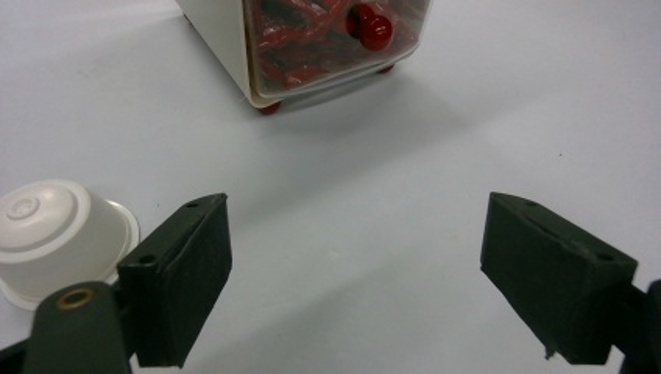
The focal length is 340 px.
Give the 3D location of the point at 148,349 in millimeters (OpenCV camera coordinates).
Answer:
(-35, 32, 65)

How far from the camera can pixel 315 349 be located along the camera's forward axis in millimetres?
132

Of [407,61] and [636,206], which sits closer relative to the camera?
[636,206]

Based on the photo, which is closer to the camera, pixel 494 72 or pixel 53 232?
pixel 53 232

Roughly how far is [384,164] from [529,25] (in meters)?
0.238

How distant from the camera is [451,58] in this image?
268 millimetres

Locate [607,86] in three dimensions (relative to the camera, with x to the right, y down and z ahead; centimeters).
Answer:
(21.5, -7.9, 26.1)

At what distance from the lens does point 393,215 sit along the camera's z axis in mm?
173

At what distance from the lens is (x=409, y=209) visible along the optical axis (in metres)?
0.176

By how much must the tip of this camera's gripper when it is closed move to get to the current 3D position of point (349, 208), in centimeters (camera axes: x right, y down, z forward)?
(0.0, 0.3, 6.0)

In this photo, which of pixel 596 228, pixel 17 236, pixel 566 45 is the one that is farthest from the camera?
pixel 566 45

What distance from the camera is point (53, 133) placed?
188mm

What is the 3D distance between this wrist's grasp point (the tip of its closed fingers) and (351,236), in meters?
0.053

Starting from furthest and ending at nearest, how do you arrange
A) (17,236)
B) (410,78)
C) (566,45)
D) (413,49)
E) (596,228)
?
(566,45), (410,78), (413,49), (596,228), (17,236)

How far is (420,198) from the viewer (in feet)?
0.593

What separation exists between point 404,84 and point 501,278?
183 millimetres

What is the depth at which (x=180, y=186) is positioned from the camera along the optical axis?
0.568 feet

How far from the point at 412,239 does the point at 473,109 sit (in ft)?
0.383

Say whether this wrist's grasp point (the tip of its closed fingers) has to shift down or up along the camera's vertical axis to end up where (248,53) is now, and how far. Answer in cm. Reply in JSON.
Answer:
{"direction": "up", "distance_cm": 7.2}

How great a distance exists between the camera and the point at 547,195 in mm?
190

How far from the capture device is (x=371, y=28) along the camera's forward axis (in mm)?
169

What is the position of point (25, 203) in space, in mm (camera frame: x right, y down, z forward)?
(-113, 6, 125)

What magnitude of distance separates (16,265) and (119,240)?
1.31 inches

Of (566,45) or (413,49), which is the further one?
(566,45)

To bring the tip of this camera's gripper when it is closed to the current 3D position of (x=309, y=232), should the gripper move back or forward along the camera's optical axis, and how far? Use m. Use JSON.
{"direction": "forward", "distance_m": 0.049}

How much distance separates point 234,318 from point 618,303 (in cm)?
12.2

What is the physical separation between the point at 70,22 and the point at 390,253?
29.4 centimetres
